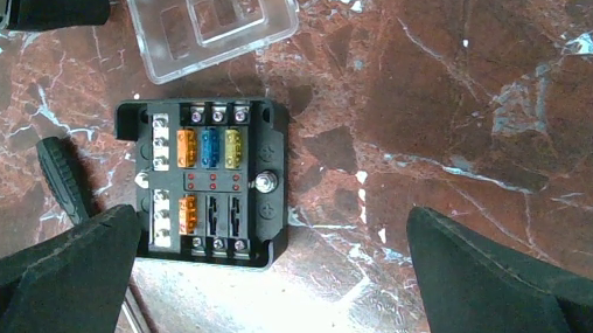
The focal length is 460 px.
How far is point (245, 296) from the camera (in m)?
0.260
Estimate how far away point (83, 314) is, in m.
0.104
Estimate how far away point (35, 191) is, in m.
0.296
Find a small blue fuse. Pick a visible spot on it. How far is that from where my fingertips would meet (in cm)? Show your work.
Where the fingertips would meet: pixel (257, 214), depth ≈ 14.9 cm
Small blue fuse: pixel (210, 138), depth ≈ 23.0 cm
Ahead = object depth - fingertip depth = 23.0 - 14.9 = 8.1 cm
Right of the fingertips ≈ -2.7 cm
Down from the fingertips ≈ -2.8 cm
Total distance = √(ahead² + right² + down²) = √(8.1² + (-2.7)² + (-2.8)²) = 9.0 cm
